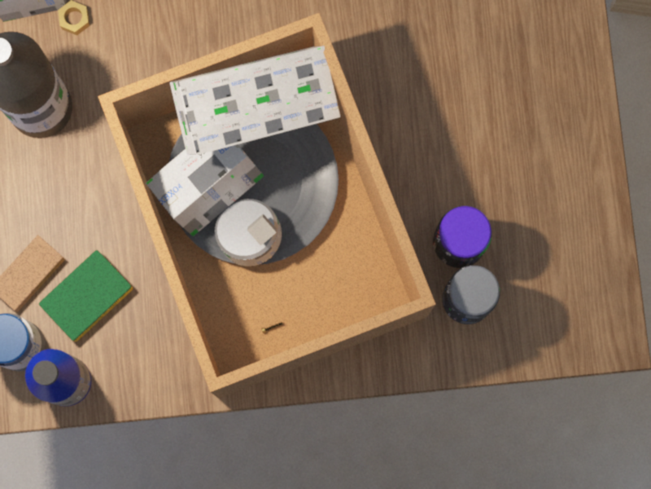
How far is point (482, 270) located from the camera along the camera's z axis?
2.204 metres

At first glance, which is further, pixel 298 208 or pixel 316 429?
pixel 316 429

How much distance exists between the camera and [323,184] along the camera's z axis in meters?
2.315

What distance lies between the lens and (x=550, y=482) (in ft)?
9.700

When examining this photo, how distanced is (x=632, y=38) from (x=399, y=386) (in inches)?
41.26

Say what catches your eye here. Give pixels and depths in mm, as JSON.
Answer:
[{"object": "nut", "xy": [70, 9], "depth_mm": 2351}, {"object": "jar", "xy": [462, 236], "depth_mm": 2222}]

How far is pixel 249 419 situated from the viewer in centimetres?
296.9

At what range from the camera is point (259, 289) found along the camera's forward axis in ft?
7.580

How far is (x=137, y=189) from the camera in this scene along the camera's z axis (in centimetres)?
215.9

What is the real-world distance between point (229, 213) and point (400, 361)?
30.2cm

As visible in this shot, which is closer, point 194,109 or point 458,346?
point 194,109

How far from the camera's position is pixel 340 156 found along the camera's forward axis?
2.336 meters

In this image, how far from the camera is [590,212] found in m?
2.329

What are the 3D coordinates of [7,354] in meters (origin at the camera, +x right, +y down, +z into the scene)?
(-0.402, 0.139, 2.173)

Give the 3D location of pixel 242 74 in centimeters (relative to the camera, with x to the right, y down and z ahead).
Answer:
(-10.3, -21.2, 214.5)

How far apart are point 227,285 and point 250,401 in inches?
6.22

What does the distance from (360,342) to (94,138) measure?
45.6cm

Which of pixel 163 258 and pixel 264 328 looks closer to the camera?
pixel 163 258
